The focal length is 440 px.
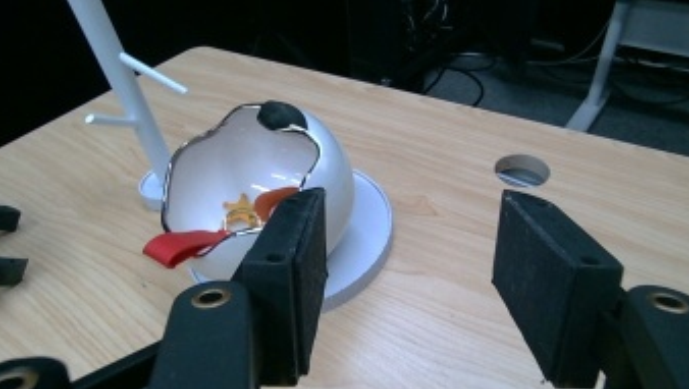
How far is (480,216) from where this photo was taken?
36.5 centimetres

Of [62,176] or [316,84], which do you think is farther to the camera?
[316,84]

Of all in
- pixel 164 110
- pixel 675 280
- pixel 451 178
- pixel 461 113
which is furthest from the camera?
pixel 164 110

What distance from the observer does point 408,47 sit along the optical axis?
168.1 centimetres

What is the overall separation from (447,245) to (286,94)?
1.036ft

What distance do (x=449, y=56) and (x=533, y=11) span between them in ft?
1.684

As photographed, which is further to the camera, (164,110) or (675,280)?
(164,110)

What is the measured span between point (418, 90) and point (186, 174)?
1.517 meters

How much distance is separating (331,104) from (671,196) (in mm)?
359

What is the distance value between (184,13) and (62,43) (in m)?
0.368

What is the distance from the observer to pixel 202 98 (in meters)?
0.584

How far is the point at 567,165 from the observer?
1.307 feet

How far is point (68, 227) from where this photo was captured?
1.406ft

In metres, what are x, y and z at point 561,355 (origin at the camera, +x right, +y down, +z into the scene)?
(0.038, 0.028, 0.074)

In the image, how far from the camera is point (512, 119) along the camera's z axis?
46.5 cm

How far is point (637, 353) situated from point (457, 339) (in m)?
0.240

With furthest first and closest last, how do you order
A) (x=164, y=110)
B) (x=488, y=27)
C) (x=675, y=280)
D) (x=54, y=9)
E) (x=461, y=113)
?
(x=488, y=27) → (x=54, y=9) → (x=164, y=110) → (x=461, y=113) → (x=675, y=280)

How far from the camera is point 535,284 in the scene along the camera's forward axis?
0.270ft

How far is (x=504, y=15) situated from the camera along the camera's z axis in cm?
154.8

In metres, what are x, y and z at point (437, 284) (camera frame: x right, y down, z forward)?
(0.068, 0.066, 0.320)

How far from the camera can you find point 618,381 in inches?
2.58

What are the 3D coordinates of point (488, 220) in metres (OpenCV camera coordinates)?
(0.120, 0.022, 0.360)

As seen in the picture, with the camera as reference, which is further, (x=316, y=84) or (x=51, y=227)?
(x=316, y=84)
